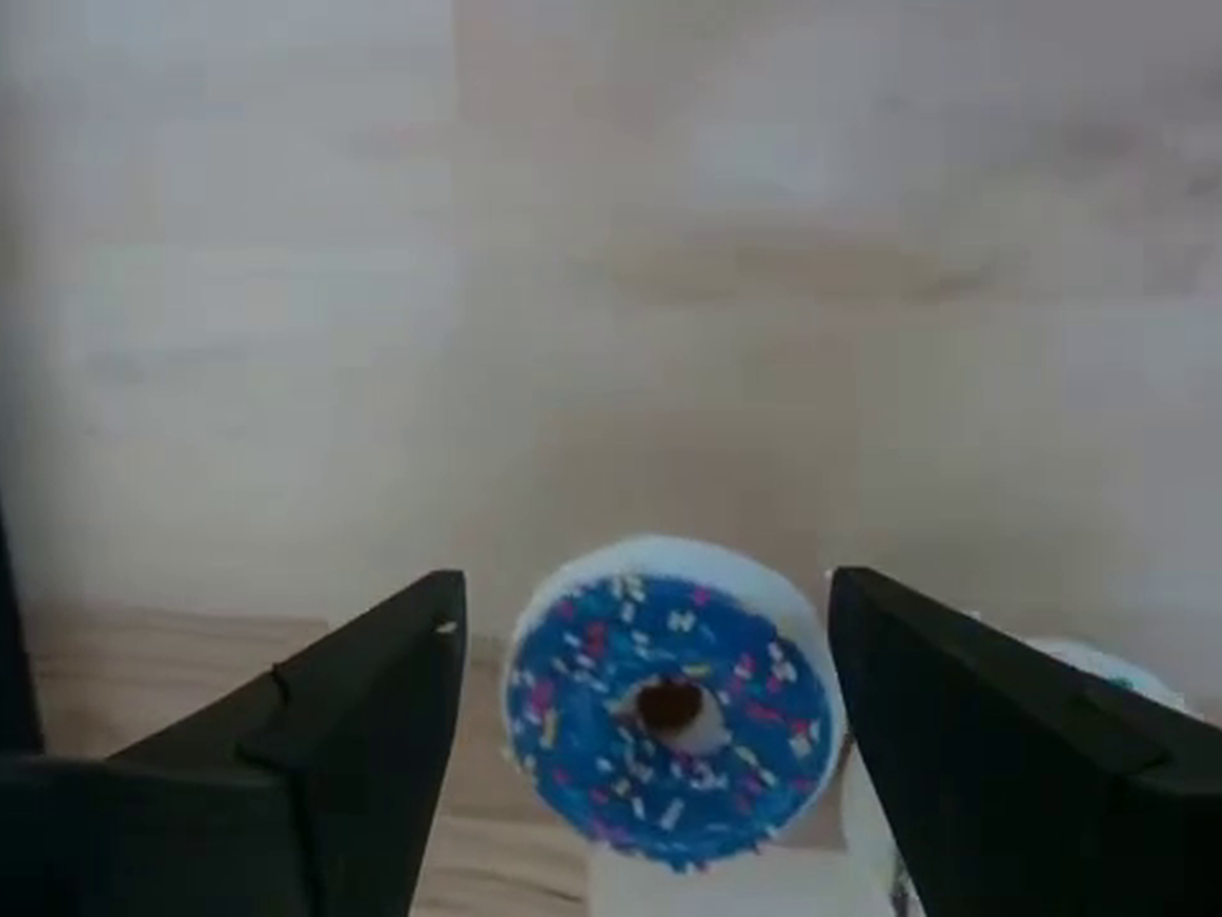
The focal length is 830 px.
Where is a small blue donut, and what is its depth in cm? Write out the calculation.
Position in the image: (683, 811)
Edge pixels: (548, 611), (783, 826)
Size in the image = √((783 - 548)² + (826 - 611)²) = 319 px
Physical size ≈ 4.3 cm
Depth = focal length · physical size / size in the image = 830 · 4.3 / 319 = 11.2 cm
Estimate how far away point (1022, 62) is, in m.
0.104
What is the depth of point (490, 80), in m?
0.116
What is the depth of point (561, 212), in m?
0.118
